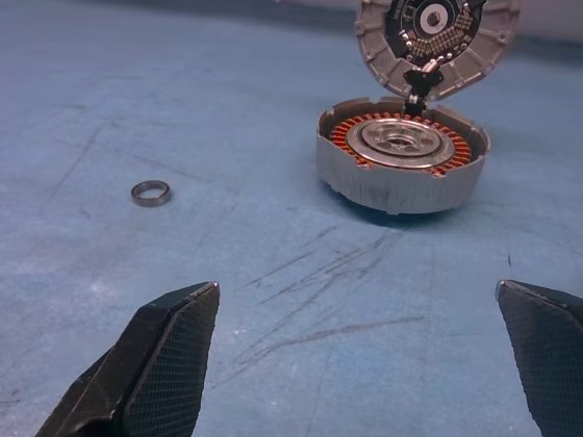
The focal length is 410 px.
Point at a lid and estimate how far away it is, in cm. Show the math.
Position in the image: (426, 49)
Edges: (361, 50), (506, 50)
Span in the image = 506 - 361 = 145 px
Actual span: about 8.1 cm
Depth = focal length * actual span / span in the image = 410 * 8.1 / 145 = 22.9 cm
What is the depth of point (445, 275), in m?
0.183
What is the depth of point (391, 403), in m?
0.139
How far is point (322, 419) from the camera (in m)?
0.134
